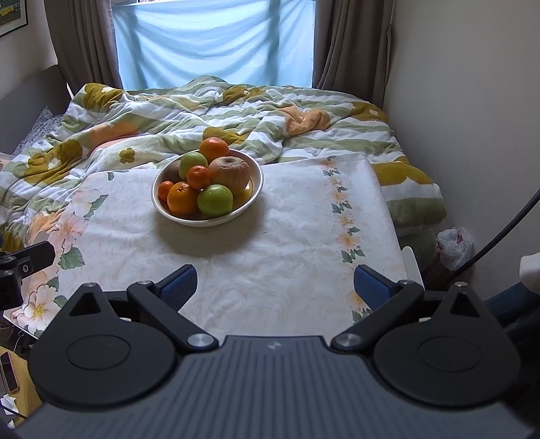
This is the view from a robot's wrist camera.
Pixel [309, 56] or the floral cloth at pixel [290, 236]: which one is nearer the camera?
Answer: Checking pixel [309, 56] against the floral cloth at pixel [290, 236], the one with less depth is the floral cloth at pixel [290, 236].
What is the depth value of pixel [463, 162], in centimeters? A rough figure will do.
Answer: Measured from the camera, pixel [463, 162] is 69 cm away.
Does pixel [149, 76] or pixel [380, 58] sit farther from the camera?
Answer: Out of pixel [149, 76] and pixel [380, 58], the one further from the camera is pixel [149, 76].
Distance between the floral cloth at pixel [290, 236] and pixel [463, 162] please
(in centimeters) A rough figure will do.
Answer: The segment joining the floral cloth at pixel [290, 236] and pixel [463, 162] has a length of 74 cm.
